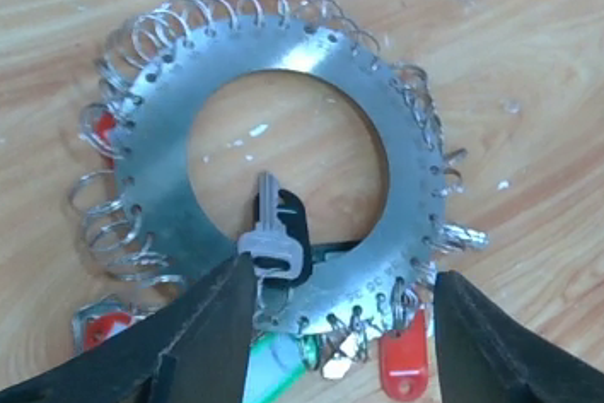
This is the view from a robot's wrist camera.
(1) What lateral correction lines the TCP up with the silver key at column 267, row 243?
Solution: Left by 3.0 cm.
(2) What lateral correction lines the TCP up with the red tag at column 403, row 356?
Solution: Right by 2.5 cm.
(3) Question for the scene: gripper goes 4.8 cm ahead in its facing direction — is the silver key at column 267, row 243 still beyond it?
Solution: Yep.
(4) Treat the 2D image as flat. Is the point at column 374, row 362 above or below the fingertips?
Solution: Below.
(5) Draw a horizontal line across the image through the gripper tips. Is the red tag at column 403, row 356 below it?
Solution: Yep.
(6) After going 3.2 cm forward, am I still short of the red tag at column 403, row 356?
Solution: Yep.
